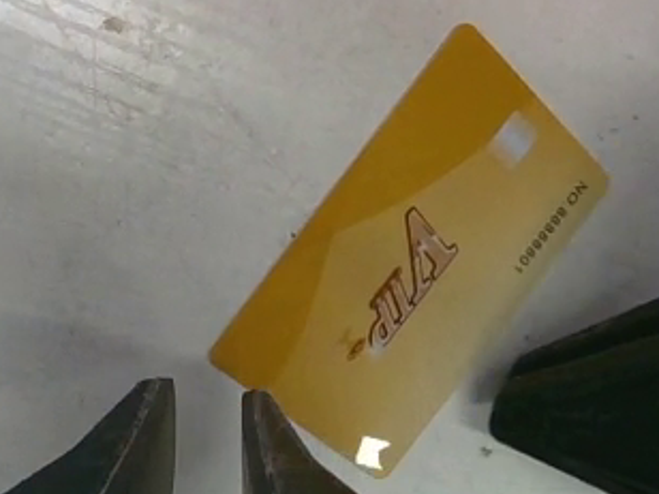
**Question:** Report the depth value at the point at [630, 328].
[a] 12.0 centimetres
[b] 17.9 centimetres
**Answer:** [b] 17.9 centimetres

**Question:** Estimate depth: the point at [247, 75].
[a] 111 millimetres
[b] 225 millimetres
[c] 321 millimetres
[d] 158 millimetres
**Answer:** [d] 158 millimetres

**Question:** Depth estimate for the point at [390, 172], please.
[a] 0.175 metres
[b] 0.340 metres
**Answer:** [a] 0.175 metres

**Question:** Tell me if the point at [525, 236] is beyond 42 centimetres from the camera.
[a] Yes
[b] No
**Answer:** [b] No

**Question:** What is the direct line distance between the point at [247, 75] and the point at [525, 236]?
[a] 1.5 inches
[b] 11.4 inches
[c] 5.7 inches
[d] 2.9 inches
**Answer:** [d] 2.9 inches

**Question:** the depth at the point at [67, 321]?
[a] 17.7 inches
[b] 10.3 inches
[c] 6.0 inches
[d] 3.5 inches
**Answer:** [c] 6.0 inches

